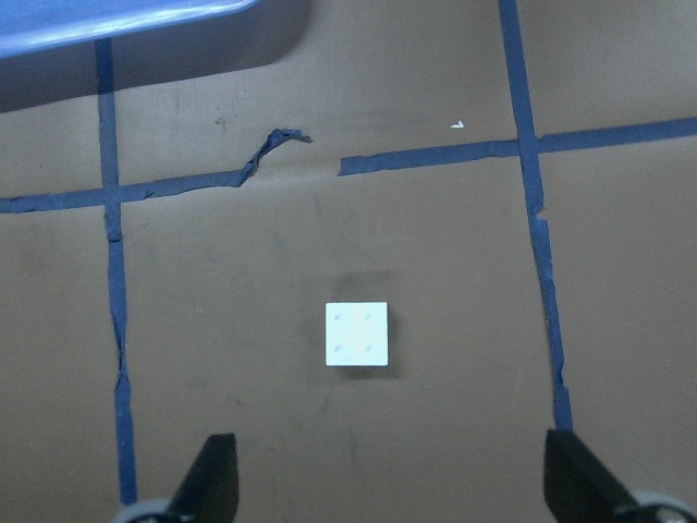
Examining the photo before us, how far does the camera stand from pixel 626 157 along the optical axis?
0.897ft

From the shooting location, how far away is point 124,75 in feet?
0.983

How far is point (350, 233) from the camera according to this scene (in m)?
0.282

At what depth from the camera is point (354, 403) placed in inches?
10.78

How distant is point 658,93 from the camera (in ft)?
0.902

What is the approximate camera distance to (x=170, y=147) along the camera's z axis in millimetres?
294

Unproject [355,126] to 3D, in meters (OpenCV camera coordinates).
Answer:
(0.003, -0.076, 0.287)

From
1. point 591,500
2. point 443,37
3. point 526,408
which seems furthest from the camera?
point 443,37

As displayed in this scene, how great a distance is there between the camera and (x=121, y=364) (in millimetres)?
286

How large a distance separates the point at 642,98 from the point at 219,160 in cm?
23.7

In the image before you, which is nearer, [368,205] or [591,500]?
[591,500]

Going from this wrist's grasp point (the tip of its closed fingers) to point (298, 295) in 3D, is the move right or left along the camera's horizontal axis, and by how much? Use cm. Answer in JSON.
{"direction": "left", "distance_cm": 4.1}

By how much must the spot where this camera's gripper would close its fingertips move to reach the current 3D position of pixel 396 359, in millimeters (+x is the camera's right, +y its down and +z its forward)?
(13, -5, 114)

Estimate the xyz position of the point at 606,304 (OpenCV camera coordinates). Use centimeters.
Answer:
(13.5, 2.3, 26.8)

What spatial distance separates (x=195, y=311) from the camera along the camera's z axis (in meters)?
0.285

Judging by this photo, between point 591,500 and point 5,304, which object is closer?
point 591,500

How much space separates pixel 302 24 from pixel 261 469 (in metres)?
0.252

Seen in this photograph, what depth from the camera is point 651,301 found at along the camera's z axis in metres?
0.266

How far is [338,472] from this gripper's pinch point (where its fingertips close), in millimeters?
126

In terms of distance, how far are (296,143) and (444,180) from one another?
0.283ft

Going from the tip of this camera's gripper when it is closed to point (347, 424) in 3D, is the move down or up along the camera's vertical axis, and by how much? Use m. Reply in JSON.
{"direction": "down", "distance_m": 0.030}

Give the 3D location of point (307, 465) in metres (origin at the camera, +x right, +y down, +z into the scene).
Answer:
(-0.023, 0.110, 0.273)

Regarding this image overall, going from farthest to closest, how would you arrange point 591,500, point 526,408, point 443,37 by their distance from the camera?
point 443,37 > point 526,408 > point 591,500

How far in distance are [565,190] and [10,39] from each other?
1.029 ft

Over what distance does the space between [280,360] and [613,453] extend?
0.181 m

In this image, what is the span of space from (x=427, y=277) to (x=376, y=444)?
9.4cm

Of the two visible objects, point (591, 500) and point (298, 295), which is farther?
point (298, 295)
